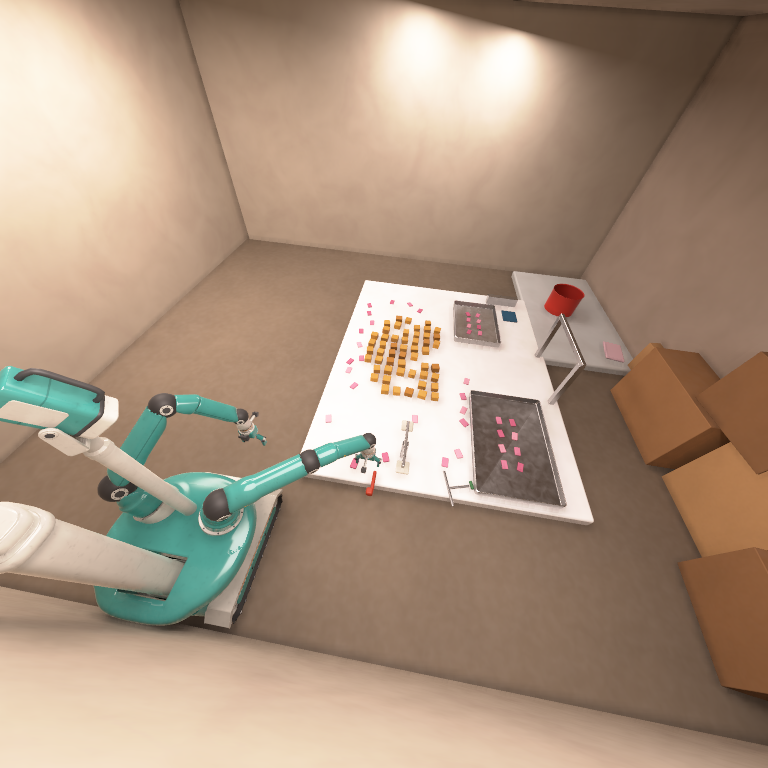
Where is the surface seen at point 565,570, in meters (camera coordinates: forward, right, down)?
(1.403, 0.895, 0.920)

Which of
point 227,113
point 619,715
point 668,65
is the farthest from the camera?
point 227,113

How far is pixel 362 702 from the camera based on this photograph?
54.8cm

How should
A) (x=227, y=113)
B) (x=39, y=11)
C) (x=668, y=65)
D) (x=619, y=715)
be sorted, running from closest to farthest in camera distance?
1. (x=619, y=715)
2. (x=39, y=11)
3. (x=668, y=65)
4. (x=227, y=113)

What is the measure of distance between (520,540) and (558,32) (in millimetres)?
3422

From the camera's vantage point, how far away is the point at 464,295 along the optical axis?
285.4cm

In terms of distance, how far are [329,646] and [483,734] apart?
0.926 meters

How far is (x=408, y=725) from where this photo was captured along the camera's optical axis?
465 mm

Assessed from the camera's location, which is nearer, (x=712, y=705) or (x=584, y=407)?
(x=712, y=705)

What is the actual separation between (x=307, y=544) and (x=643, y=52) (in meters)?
3.950

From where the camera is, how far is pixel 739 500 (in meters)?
1.351

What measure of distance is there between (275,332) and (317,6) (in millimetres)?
2424

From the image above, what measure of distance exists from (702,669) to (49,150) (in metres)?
4.117

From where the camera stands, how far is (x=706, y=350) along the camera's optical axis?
1796 mm

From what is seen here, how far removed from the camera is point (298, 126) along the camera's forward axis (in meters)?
2.650

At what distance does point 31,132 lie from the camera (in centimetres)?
152.6

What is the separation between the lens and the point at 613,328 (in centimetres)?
262.3

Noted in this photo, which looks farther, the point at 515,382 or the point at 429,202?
the point at 429,202

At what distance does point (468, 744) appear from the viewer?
43.2 centimetres

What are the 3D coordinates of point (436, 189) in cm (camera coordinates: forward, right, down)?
(285.8, 52.8, -195.5)

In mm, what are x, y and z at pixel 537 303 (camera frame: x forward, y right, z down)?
(2828, 1526, -800)

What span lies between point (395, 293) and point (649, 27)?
2.478 m

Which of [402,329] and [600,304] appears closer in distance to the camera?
[402,329]
